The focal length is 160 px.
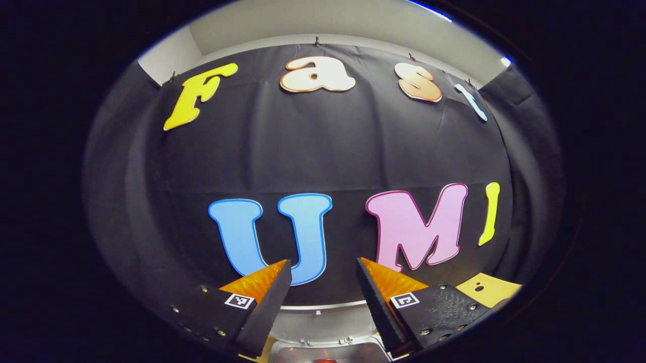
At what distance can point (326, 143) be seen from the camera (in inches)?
15.43

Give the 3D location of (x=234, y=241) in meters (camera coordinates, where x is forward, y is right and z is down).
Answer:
(0.346, -0.226, 0.165)

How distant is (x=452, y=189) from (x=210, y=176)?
28.03 inches

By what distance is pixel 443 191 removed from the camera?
0.385m

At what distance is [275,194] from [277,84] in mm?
392

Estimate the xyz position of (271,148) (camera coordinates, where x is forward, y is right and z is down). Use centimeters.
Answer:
(38.0, -12.8, -10.4)

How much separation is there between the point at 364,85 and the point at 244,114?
388 millimetres

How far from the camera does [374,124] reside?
0.405 m

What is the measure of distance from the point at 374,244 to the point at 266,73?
2.307ft

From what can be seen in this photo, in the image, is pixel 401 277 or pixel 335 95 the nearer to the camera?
pixel 401 277

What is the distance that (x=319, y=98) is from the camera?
410 millimetres

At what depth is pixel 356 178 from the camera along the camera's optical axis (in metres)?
0.384

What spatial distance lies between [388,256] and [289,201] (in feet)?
1.010

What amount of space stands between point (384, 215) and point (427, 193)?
0.497 feet

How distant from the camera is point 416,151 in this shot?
0.400m

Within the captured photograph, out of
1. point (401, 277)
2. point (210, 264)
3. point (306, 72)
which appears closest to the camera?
point (401, 277)

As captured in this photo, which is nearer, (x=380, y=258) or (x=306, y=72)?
(x=380, y=258)

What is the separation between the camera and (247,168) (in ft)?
1.207

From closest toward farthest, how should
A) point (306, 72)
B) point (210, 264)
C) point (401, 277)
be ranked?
point (401, 277) < point (210, 264) < point (306, 72)

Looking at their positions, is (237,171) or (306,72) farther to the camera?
(306,72)

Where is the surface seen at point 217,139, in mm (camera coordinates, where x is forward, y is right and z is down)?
(370, -298, -147)

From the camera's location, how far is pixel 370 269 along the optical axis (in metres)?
0.112

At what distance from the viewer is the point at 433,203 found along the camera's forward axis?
15.02 inches
